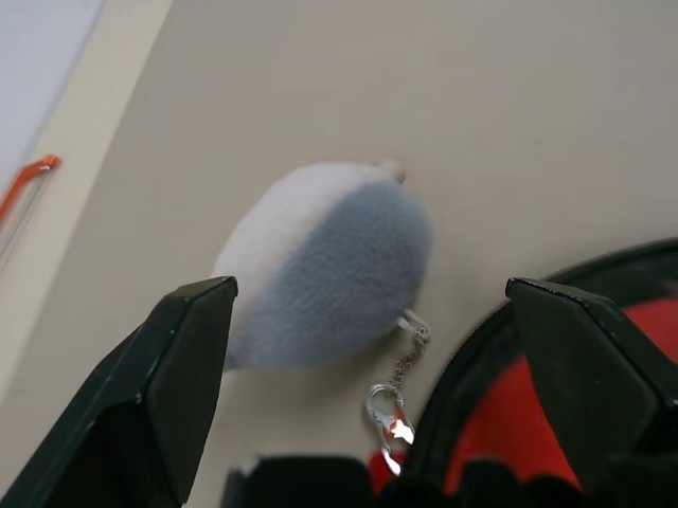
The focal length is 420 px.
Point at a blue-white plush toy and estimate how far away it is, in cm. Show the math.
Position in the image: (325, 258)
Endpoints: (311, 165), (336, 362)
Size in the image = sqrt((336 - 311)**2 + (362 - 165)**2) = 199 px
Physical size ~ 6.4 cm
Distance from the camera = focal length * physical size / size in the image = 420 * 6.4 / 199 = 13.5 cm
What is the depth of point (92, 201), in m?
0.33
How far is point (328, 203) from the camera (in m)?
0.12
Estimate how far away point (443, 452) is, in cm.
12.3
